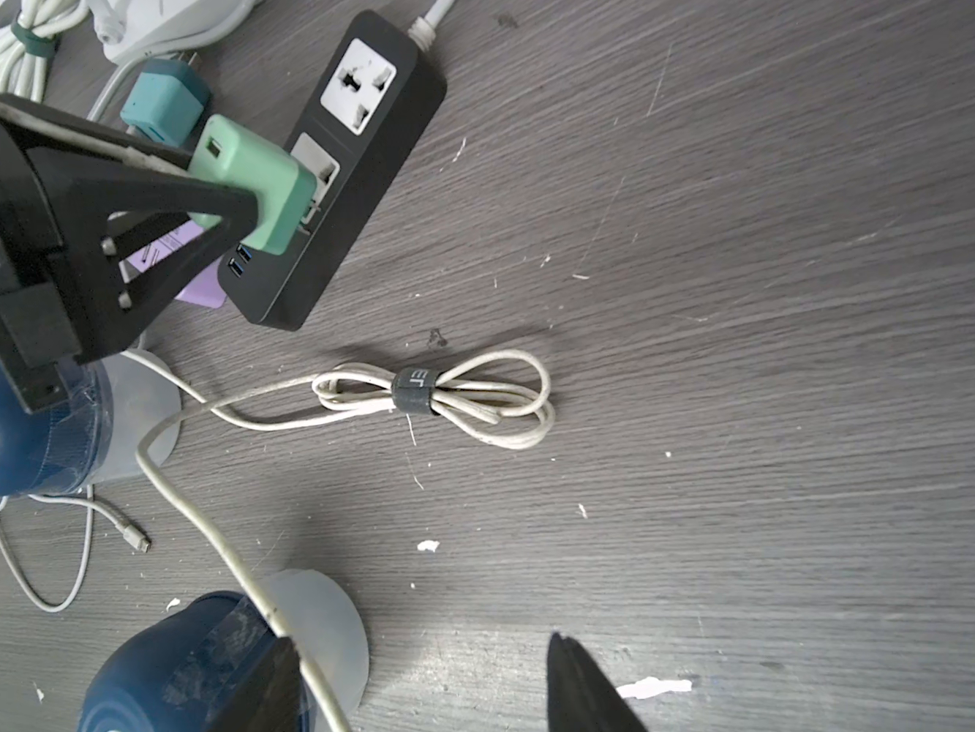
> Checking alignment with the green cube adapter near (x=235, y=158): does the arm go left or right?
left
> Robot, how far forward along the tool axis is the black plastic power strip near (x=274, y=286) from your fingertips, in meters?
0.195
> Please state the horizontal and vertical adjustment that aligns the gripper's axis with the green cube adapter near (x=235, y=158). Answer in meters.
left: 0.080 / up: 0.074
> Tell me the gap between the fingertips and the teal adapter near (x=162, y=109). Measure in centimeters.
35.2
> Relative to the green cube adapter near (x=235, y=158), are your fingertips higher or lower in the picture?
Lower
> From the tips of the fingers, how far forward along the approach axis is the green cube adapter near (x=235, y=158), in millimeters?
148
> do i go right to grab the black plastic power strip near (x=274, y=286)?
No
